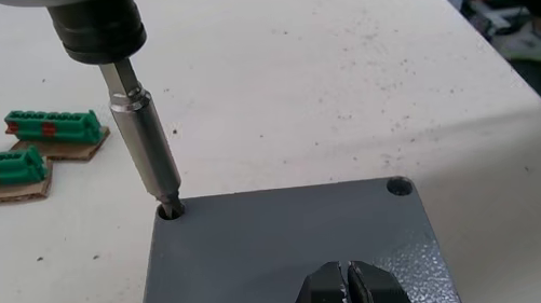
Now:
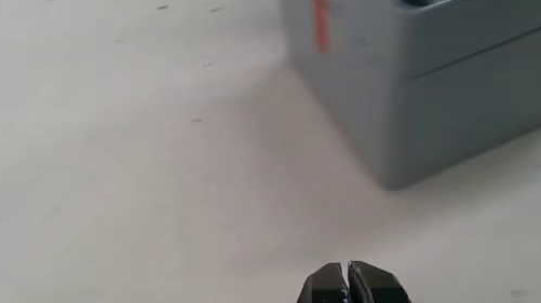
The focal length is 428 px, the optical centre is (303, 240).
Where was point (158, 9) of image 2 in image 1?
[35, 261]
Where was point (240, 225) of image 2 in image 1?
out of view
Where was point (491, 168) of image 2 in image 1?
out of view
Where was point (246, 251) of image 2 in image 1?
out of view
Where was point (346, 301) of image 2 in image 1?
on the gripper
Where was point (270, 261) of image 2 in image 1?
out of view
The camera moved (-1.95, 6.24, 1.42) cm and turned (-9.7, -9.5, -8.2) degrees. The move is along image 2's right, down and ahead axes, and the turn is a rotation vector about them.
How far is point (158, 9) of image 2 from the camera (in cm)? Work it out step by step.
In image 1: (35, 261)
Lens distortion: small
Corrected for the turn = (35, 261) rotated by (9.7, 9.5, 8.2) degrees = (127, 159)
Disparity in y = 159 - 9 = 150 px
Pixels from centre = 159 - 240 = -81 px
Depth = (focal length × move down - pixels from centre × move ahead) / disparity = (428 × 6.24 - (-81) × 1.42) / 150 = (2670.72 - (-115.02)) / 150 = 2785.74 / 150 = 18.6 cm
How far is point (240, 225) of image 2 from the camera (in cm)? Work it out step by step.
In image 1: out of view, so can't triangulate
Depth by eye ≈ 12.5 cm
